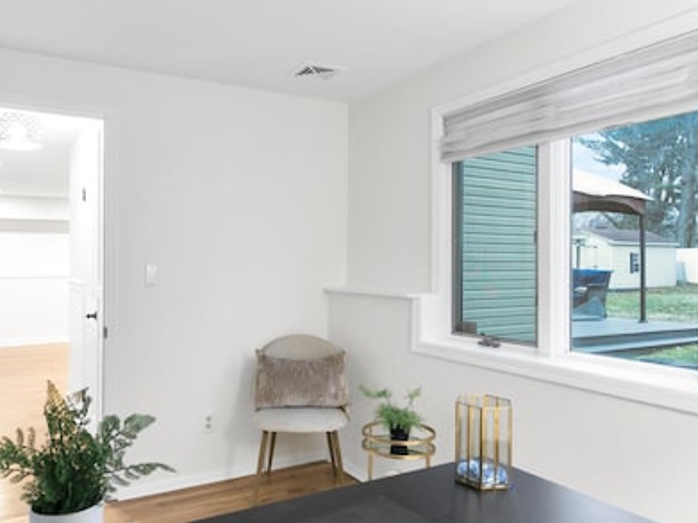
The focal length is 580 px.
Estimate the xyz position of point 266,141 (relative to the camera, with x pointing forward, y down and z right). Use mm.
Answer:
(3594, -741, -521)

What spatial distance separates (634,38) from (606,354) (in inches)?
48.3

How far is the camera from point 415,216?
329cm

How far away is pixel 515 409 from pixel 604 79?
1387 millimetres

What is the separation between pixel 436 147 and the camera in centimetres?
313

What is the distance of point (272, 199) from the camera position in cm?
362

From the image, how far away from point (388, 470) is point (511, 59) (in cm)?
221

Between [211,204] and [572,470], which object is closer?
[572,470]

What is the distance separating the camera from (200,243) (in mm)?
3355

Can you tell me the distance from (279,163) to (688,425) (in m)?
2.56

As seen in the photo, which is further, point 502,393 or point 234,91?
point 234,91

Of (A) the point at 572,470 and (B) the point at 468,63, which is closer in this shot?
(A) the point at 572,470

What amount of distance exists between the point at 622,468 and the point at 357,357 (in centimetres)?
170

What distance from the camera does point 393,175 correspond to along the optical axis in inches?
136

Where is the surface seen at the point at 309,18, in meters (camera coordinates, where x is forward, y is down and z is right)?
(2.55, -1.05, -0.18)

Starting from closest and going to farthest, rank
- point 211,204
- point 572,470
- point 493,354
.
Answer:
1. point 572,470
2. point 493,354
3. point 211,204

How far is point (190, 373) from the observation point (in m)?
3.31

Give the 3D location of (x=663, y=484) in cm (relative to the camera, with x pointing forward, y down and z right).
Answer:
(202, 76, 106)

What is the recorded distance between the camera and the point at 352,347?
11.8 feet

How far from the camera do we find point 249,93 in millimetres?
3526

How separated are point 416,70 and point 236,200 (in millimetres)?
1272

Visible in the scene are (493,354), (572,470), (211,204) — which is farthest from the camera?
(211,204)

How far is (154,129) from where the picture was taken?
10.5 ft
